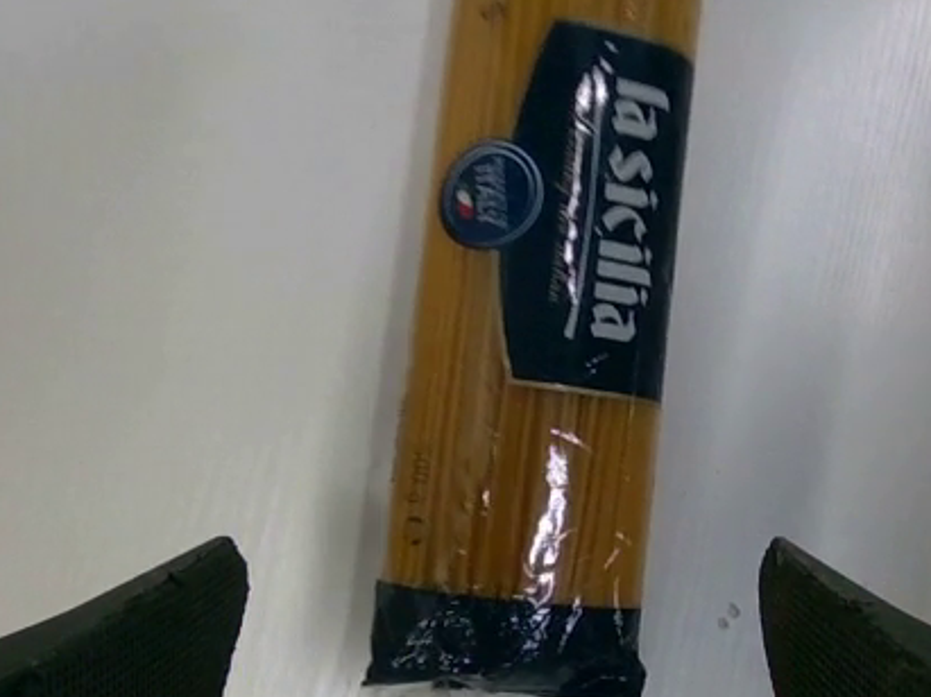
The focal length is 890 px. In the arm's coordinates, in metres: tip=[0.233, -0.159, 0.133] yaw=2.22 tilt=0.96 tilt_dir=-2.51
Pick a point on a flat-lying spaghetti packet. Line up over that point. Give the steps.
Flat-lying spaghetti packet: at (510, 591)
Where the gripper would land: (503, 542)
Offset right in the picture ~ 0.001 m
Offset up in the picture ~ -0.013 m
Picture right, in the arm's axes = (cos(yaw), sin(yaw)) = (cos(2.22), sin(2.22)) = (-0.605, 0.797)
Picture up, in the arm's axes = (-sin(yaw), cos(yaw)) = (-0.797, -0.605)
Move = offset right * picture right + offset up * picture up = 0.001 * (-0.605, 0.797) + (-0.013) * (-0.797, -0.605) = (0.010, 0.009) m
Goal = tip + move = (0.233, -0.159) + (0.010, 0.009) = (0.243, -0.150) m
Length of the move = sqrt(0.010**2 + 0.009**2) = 0.013 m
Lined up before moving (within 0.02 m)? 0.013 < 0.02, so yes
